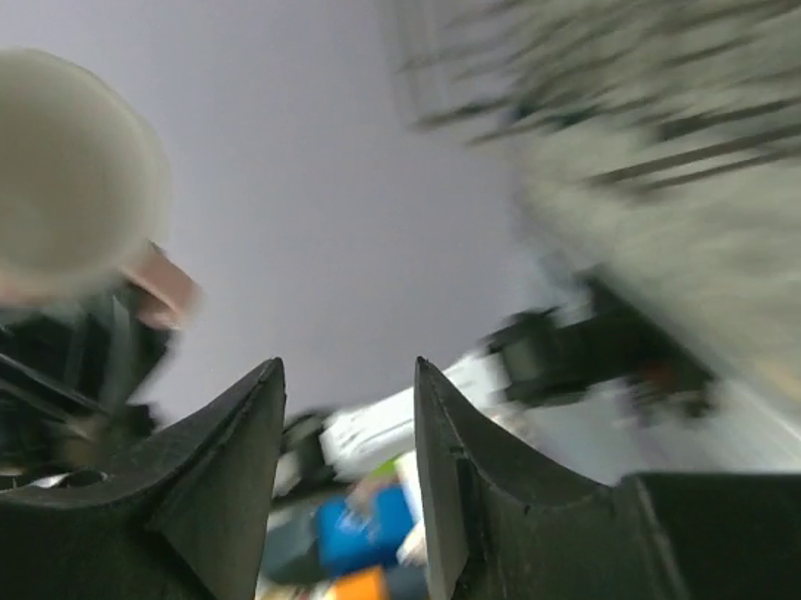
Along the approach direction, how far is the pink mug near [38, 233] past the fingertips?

~7.5 centimeters

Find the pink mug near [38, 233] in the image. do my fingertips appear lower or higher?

lower

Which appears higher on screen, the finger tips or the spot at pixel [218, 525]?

the finger tips

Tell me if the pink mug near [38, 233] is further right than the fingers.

no

